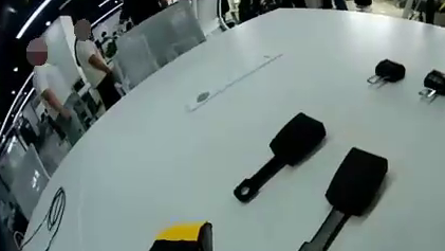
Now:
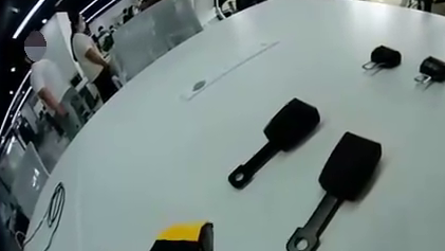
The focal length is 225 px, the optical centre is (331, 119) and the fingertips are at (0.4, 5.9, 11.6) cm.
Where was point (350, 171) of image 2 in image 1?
[356, 186]
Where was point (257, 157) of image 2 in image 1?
[263, 171]
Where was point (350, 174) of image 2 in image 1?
[356, 189]
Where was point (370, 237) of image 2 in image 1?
out of view
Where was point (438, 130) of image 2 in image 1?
[442, 144]
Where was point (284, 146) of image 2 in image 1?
[290, 161]
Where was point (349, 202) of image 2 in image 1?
[355, 217]
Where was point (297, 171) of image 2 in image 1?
[303, 185]
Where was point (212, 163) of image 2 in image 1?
[216, 175]
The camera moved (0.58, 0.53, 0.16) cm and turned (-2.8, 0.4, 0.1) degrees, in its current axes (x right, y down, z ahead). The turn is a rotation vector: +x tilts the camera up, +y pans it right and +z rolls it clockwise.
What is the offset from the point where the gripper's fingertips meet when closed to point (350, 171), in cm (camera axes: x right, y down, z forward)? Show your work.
In image 1: (356, 186)
Lens distortion: small
With the camera's turn undone = (356, 186) rotated by (2.8, -0.4, -0.1) degrees = (354, 174)
Shift in x = 354 − 350 = 4 px, too small to triangulate
Estimated depth ≈ 23.7 cm
Right of the camera = (x − centre x) × depth / focal length = (350 − 331) × 23.7 / 225 = 2.0 cm
Down from the camera = (y − centre y) × depth / focal length = (171 − 119) × 23.7 / 225 = 5.5 cm
From the fingertips = (right, down, depth) − fingertips = (2.0, 5.5, 23.7) − (0.4, 5.9, 11.6) = (1.6, -0.4, 12.1) cm
Would closing now pinch that exact spot? no
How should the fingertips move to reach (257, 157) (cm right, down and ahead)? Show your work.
In image 1: (263, 171)
Lens distortion: small
With the camera's turn undone = (263, 171) rotated by (2.8, -0.4, -0.1) degrees = (262, 160)
Shift in x = 262 − 257 = 5 px, too small to triangulate
Estimated depth ≈ 29.0 cm
Right of the camera ≈ -10.1 cm
Down from the camera ≈ 5.1 cm
From the fingertips = (right, down, depth) − fingertips = (-10.1, 5.1, 29.0) − (0.4, 5.9, 11.6) = (-10.5, -0.8, 17.4) cm
Would closing now pinch that exact spot? no
